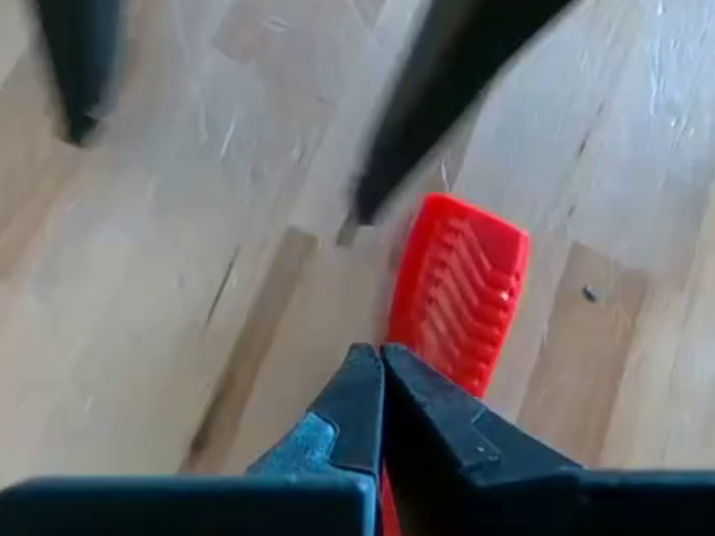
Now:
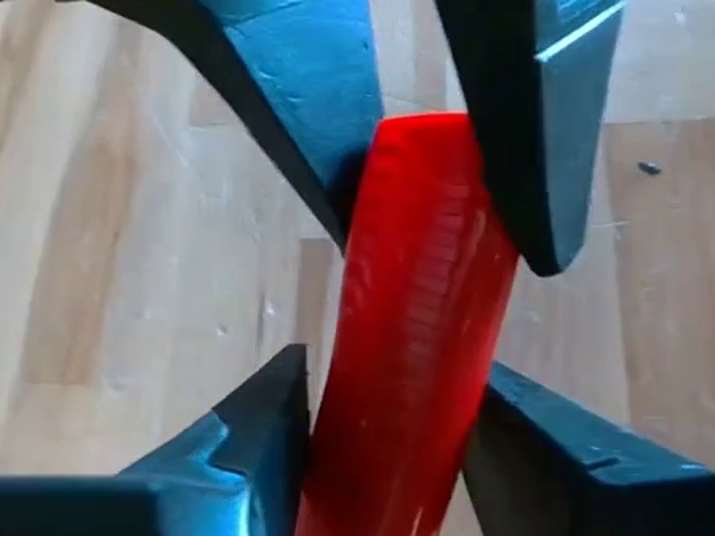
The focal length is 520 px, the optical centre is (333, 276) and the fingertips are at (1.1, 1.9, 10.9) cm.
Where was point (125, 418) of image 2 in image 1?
[39, 331]
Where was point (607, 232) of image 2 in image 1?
[539, 333]
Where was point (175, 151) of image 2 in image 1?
[188, 65]
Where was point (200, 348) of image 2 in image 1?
[151, 292]
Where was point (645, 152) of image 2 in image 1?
[593, 280]
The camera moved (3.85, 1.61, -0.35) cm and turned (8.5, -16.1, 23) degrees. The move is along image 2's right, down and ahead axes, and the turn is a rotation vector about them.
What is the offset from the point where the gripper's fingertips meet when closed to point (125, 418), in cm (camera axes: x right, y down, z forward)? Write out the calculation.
Match in image 1: (39, 331)
Lens distortion: small
Without the rotation = (39, 331) rotated by (-8.5, 16.1, -23) degrees = (254, 477)
Shift in x = 254 - 125 = 129 px
Pixels from centre = 254 - 333 = -79 px
Depth = (focal length * move right - pixels from centre * move ahead) / shift = (520 * 3.85 - (-79) * (-0.35)) / 129 = (2002 - 27.65) / 129 = 1974.35 / 129 = 15.3 cm
Right of the camera = (x - centre x) * depth / focal length = (125 - 333) * 15.3 / 520 = -6.1 cm
Down from the camera = (y - centre y) * depth / focal length = (418 - 276) * 15.3 / 520 = 4.2 cm
From the fingertips = (right, down, depth) - fingertips = (-6.1, 4.2, 15.3) - (1.1, 1.9, 10.9) = (-7.2, 2.3, 4.4) cm
Between the fingers? no
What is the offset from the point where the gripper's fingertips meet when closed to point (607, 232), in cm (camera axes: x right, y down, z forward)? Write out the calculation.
Match in image 1: (539, 333)
Lens distortion: small
Without the rotation = (539, 333) rotated by (-8.5, 16.1, -23) degrees = (762, 292)
Shift in x = 762 - 607 = 155 px
Pixels from centre = 762 - 333 = 429 px
Depth = (focal length * move right - pixels from centre * move ahead) / shift = (520 * 3.85 - 429 * (-0.35)) / 155 = (2002 - (-150.15)) / 155 = 2152.15 / 155 = 13.9 cm
Right of the camera = (x - centre x) * depth / focal length = (607 - 333) * 13.9 / 520 = 7.3 cm
Down from the camera = (y - centre y) * depth / focal length = (232 - 276) * 13.9 / 520 = -1.2 cm
From the fingertips = (right, down, depth) - fingertips = (7.3, -1.2, 13.9) - (1.1, 1.9, 10.9) = (6.2, -3.1, 3.0) cm
Between the fingers? no
